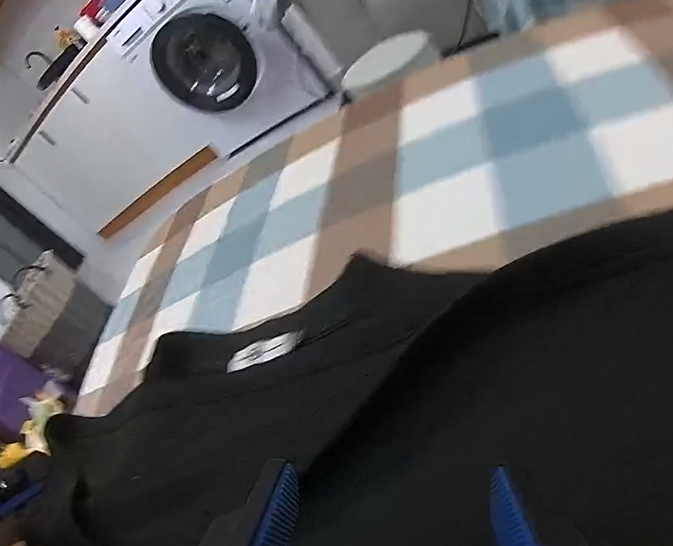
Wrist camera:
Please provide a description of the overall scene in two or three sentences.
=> The tilted view shows a black piece of fabric, apparently a garment, spread over a surface with a blue, brown and white checked covering. Two gripper fingers with blue ridged pads are visible at the bottom edge. In the background are a front-loading washing machine, white cabinets and various items on the floor.
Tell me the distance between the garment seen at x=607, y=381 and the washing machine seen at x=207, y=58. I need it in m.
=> about 2.27m
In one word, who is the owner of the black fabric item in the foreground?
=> Indeterminable
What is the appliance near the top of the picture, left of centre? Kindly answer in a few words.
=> A front-loading washing machine.
